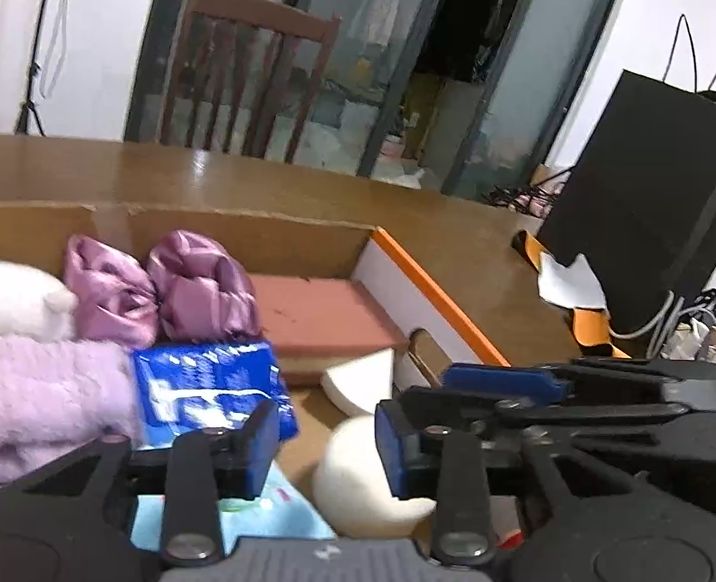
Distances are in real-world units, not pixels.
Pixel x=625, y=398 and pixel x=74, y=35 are 1.877 meters apart.
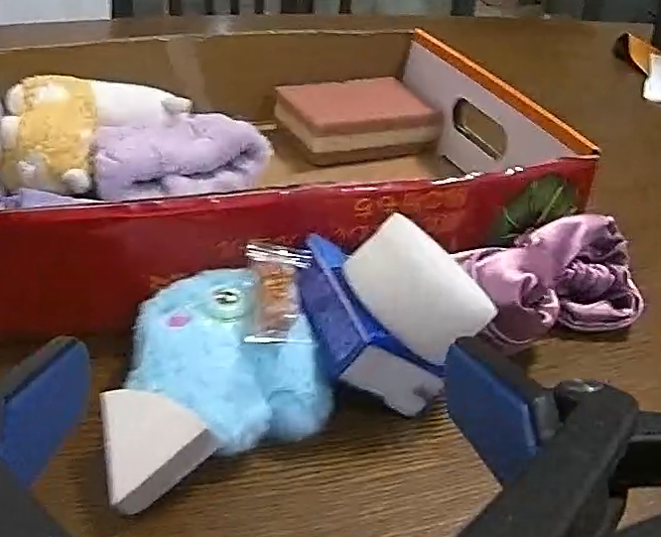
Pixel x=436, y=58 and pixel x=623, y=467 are 0.459 meters apart.
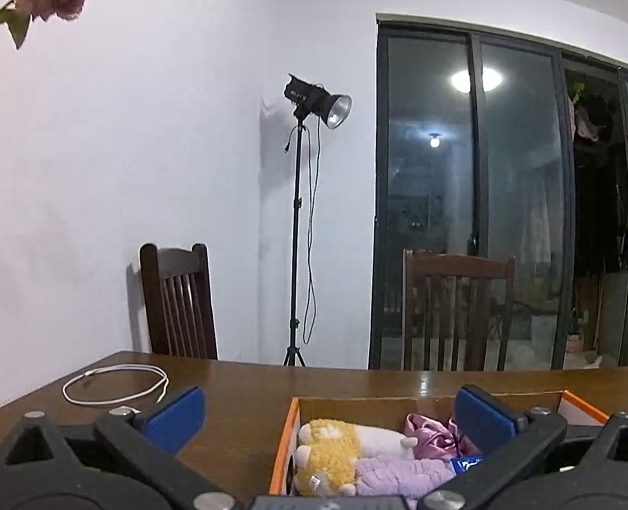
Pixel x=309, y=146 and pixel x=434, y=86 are 0.835 meters apart.
